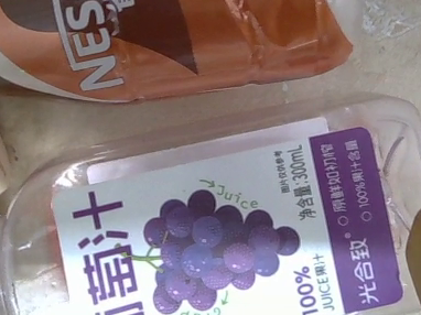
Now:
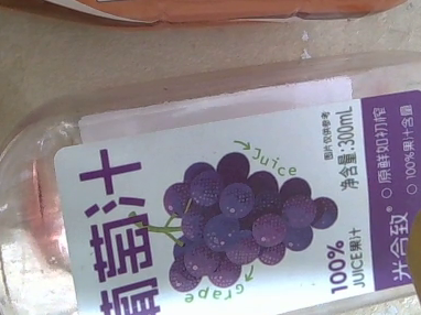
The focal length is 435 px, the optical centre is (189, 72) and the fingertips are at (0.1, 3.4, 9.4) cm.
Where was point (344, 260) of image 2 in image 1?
[312, 285]
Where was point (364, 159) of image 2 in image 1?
[318, 190]
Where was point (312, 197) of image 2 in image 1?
[274, 227]
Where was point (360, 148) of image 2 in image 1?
[314, 181]
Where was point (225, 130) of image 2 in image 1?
[192, 171]
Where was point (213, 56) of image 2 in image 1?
[202, 112]
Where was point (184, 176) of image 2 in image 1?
[160, 212]
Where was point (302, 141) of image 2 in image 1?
[260, 177]
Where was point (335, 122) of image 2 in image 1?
[288, 159]
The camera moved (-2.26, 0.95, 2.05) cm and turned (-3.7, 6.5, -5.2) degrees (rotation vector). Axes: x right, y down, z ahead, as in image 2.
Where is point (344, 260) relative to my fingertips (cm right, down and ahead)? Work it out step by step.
Match in image 1: (312, 285)
Lens distortion: small
Corrected for the turn = (312, 285) rotated by (3.7, -6.5, 5.2) degrees = (240, 254)
Disparity in x = 240 − 344 = -104 px
Pixels from centre = 240 − 189 = 51 px
Depth = (focal length × move right − pixels from centre × move ahead) ÷ disparity = (435 × (-2.26) − 51 × 2.05) ÷ (-104) = (-983.1 − 104.55) ÷ (-104) = -1087.65 ÷ (-104) = 10.5 cm
Right of the camera = (x − centre x) × depth ÷ focal length = (344 − 189) × 10.5 ÷ 435 = 3.7 cm
Down from the camera = (y − centre y) × depth ÷ focal length = (260 − 72) × 10.5 ÷ 435 = 4.5 cm
From the fingertips = (right, down, depth) − fingertips = (3.7, 4.5, 10.5) − (0.1, 3.4, 9.4) = (3.6, 1.1, 1.1) cm
Would closing now pinch that exact spot? maybe
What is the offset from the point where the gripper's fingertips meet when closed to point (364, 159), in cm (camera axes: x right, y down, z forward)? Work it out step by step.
Match in image 1: (318, 190)
Lens distortion: small
Corrected for the turn = (318, 190) rotated by (3.7, -6.5, 5.2) degrees = (255, 166)
Disparity in x = 255 − 364 = -109 px
Pixels from centre = 255 − 189 = 66 px
Depth = (focal length × move right − pixels from centre × move ahead) ÷ disparity = (435 × (-2.26) − 66 × 2.05) ÷ (-109) = (-983.1 − 135.3) ÷ (-109) = -1118.4 ÷ (-109) = 10.3 cm
Right of the camera = (x − centre x) × depth ÷ focal length = (364 − 189) × 10.3 ÷ 435 = 4.1 cm
Down from the camera = (y − centre y) × depth ÷ focal length = (159 − 72) × 10.3 ÷ 435 = 2.1 cm
From the fingertips = (right, down, depth) − fingertips = (4.1, 2.1, 10.3) − (0.1, 3.4, 9.4) = (4.0, -1.3, 0.9) cm
Would closing now pinch that exact spot? maybe
